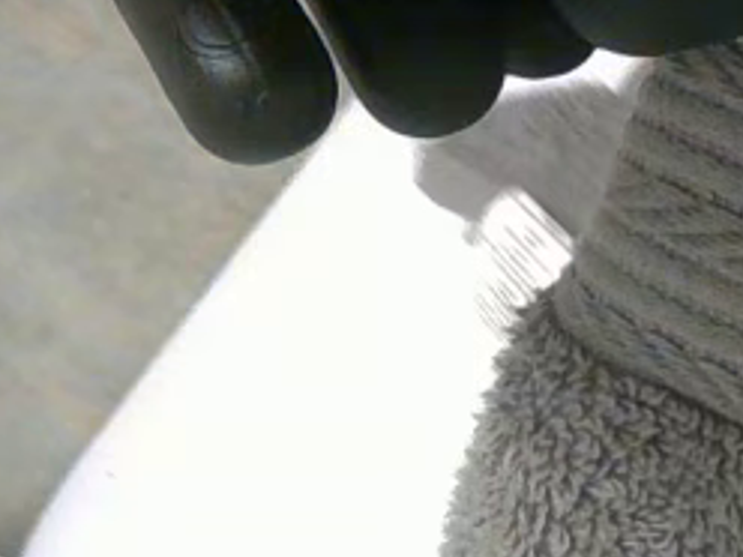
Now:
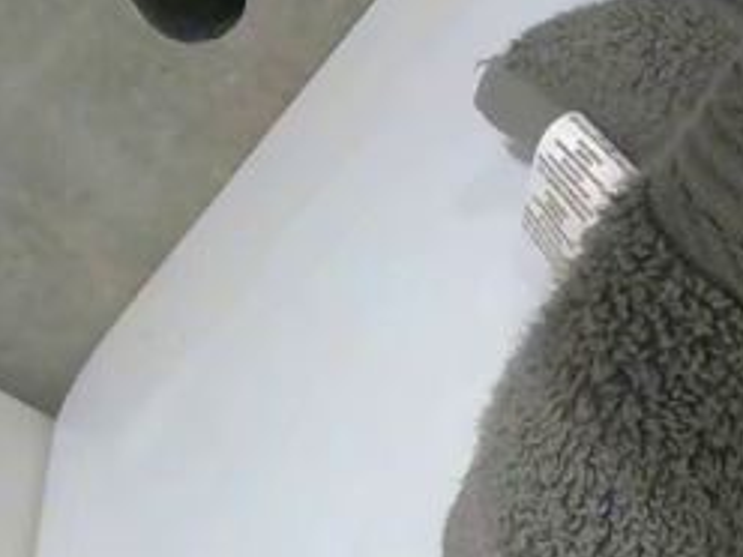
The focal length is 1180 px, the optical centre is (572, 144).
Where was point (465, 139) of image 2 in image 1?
[429, 275]
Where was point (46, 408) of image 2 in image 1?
[6, 553]
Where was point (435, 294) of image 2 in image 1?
[400, 451]
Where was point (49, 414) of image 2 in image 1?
out of view
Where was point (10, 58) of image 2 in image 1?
out of view
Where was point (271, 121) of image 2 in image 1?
[236, 243]
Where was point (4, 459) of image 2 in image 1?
out of view
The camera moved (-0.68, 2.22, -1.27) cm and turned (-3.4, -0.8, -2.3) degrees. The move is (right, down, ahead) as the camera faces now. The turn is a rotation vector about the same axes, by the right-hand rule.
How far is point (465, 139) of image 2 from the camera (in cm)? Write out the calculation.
In image 1: (429, 275)
Lens distortion: small
With the camera's turn undone = (429, 275) rotated by (3.4, 0.8, 2.3) degrees = (443, 199)
Parallax in y = 199 - 139 = 60 px
Pixels from centre = 199 - 144 = 55 px
Depth = (focal length × move down - pixels from centre × move ahead) / parallax = (1180 × 2.22 - 55 × (-1.27)) / 60 = (2619.6 - (-69.85)) / 60 = 2689.45 / 60 = 44.8 cm
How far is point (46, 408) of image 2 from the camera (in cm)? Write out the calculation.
In image 1: (6, 553)
Lens distortion: small
With the camera's turn undone = (6, 553) rotated by (3.4, 0.8, 2.3) degrees = (22, 452)
Parallax in y = 452 - 408 = 44 px
Pixels from centre = 452 - 144 = 308 px
Depth = (focal length × move down - pixels from centre × move ahead) / parallax = (1180 × 2.22 - 308 × (-1.27)) / 44 = (2619.6 - (-391.16)) / 44 = 3010.76 / 44 = 68.4 cm
